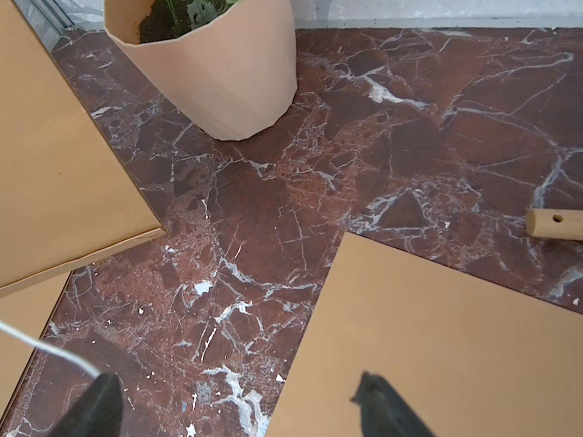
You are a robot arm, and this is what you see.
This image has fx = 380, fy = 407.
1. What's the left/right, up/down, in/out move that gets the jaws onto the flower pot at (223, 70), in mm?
In the tool frame, the flower pot at (223, 70) is offset from the fingertips by 15 mm left, 7 mm up and 313 mm forward.
